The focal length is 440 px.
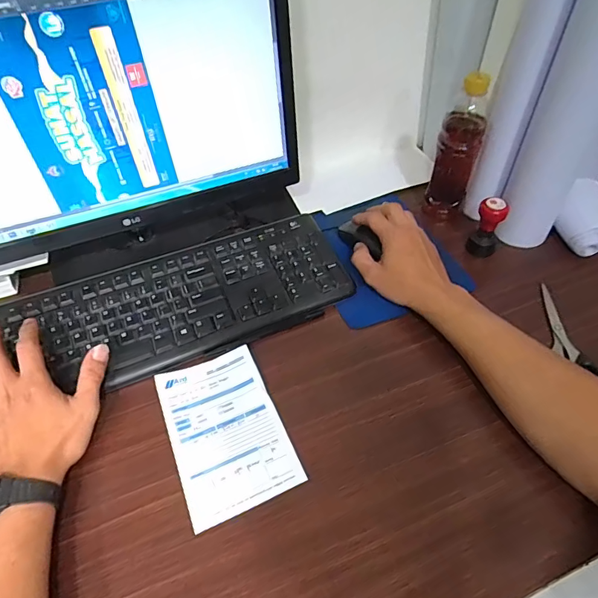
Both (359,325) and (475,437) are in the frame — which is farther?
(359,325)

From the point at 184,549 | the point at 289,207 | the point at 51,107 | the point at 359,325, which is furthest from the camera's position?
the point at 289,207

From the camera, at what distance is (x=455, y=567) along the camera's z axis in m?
0.350

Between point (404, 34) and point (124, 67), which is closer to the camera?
point (124, 67)

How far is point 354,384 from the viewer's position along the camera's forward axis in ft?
1.506

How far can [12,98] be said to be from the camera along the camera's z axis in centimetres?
40.0

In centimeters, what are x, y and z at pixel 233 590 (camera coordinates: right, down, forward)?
(-5.2, 22.9, 34.3)

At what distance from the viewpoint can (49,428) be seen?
39.5 cm

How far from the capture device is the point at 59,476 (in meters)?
0.384

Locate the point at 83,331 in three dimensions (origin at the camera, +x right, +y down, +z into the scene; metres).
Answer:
(-0.242, 0.037, 0.489)

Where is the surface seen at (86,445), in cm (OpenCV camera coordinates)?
(-19.9, 13.7, 40.7)

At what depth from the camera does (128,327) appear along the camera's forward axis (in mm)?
492

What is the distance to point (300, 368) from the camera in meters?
0.471

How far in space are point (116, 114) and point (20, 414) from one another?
11.92 inches

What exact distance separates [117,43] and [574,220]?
61.4cm

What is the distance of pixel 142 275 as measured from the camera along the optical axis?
536 millimetres

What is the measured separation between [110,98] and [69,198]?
0.119m

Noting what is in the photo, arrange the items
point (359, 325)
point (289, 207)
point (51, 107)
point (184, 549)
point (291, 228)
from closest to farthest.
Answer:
1. point (184, 549)
2. point (51, 107)
3. point (359, 325)
4. point (291, 228)
5. point (289, 207)

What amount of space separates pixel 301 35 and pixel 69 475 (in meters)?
0.571

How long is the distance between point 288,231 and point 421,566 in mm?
402

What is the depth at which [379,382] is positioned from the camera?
462 mm

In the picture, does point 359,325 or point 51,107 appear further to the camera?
point 359,325

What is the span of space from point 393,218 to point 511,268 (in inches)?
7.89
